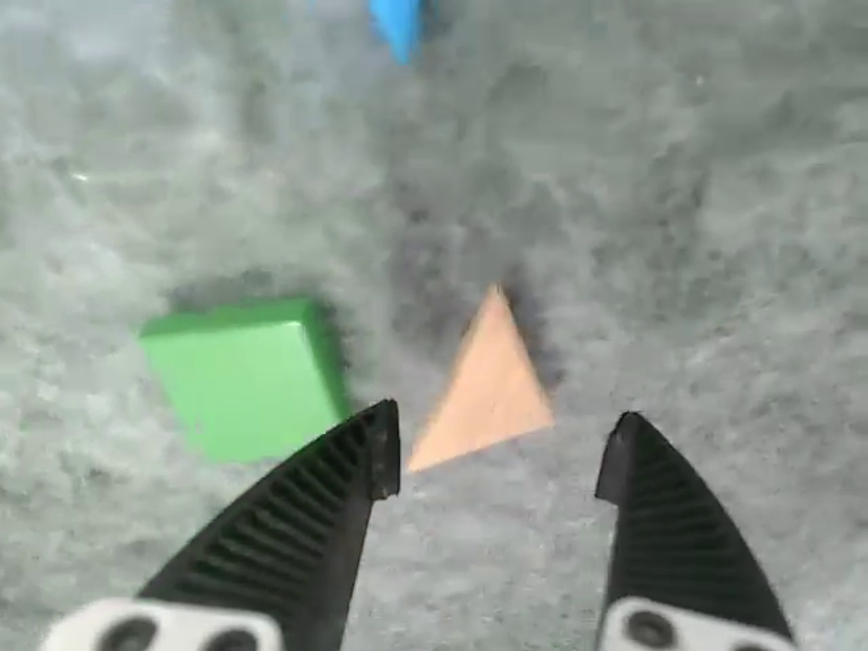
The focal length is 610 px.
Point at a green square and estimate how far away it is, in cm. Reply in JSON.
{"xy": [246, 373], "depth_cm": 12.1}
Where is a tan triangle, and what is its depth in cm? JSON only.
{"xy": [482, 387], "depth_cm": 13.0}
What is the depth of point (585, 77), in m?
0.104
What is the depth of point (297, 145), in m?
0.109
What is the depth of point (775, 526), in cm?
16.1
